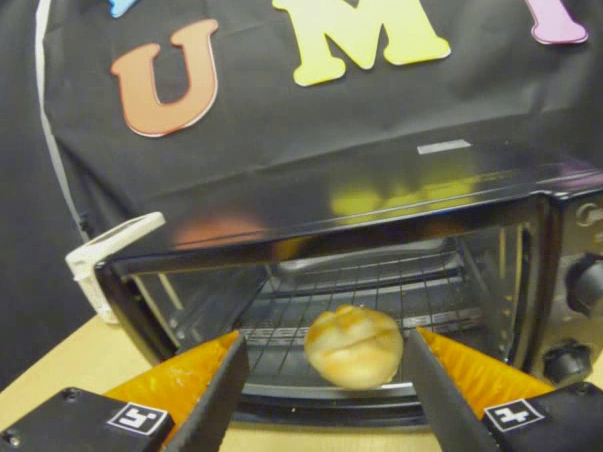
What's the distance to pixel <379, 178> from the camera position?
Around 61.9 centimeters.
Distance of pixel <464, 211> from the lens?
Roughly 13.1 centimeters from the viewpoint.
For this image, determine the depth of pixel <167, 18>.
Looks like 60.2 centimeters.
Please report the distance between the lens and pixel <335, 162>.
It's 62.5 centimeters away.
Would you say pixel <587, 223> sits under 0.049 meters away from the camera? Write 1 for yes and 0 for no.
0
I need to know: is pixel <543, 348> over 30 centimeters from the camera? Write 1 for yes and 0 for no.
0
